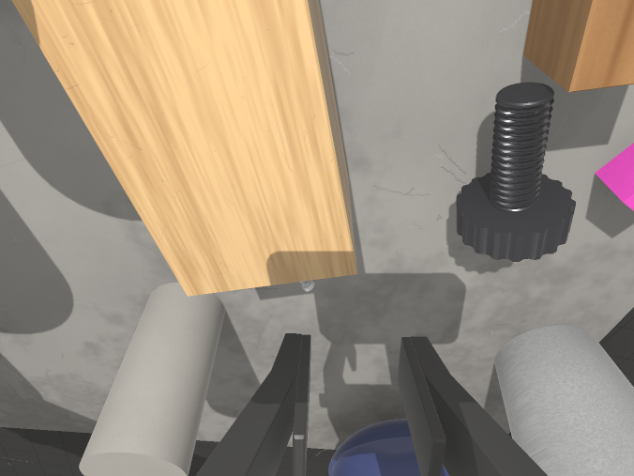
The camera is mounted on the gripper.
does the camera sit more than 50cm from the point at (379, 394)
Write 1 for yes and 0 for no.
0
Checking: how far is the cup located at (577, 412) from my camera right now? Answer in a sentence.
The distance between the camera and the cup located at (577, 412) comes out to 18.3cm.
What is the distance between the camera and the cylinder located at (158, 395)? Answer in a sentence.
From the viewpoint of this photo, the cylinder located at (158, 395) is 15.8cm away.
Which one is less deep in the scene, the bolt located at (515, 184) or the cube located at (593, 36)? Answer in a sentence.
From the camera's viewpoint, the closer of the bolt located at (515, 184) and the cube located at (593, 36) is the cube.
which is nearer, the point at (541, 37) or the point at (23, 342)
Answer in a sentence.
Looking at the point at (541, 37) and the point at (23, 342), the camera sits closer to the point at (541, 37).
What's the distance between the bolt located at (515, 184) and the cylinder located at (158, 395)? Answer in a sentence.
From the bolt located at (515, 184) to the cylinder located at (158, 395) it is 15.0cm.
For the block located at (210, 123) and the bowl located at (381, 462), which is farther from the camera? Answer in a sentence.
Out of the block located at (210, 123) and the bowl located at (381, 462), the one further from the camera is the bowl.
